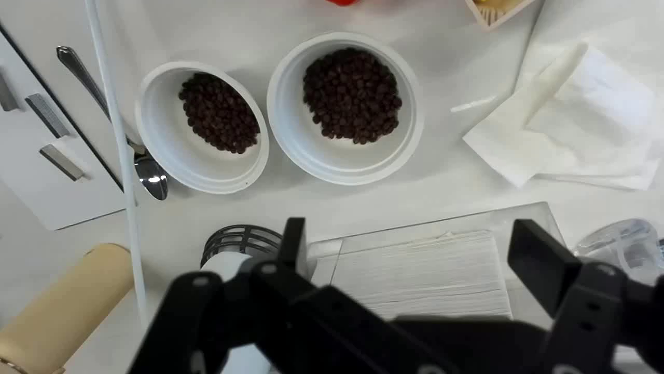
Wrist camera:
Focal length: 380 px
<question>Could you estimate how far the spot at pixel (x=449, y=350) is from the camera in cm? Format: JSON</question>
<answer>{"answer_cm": 8.6}</answer>
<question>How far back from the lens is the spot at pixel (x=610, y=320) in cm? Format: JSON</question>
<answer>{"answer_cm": 8.7}</answer>
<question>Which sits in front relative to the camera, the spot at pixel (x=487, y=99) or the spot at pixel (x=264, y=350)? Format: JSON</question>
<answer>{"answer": "spot at pixel (x=264, y=350)"}</answer>
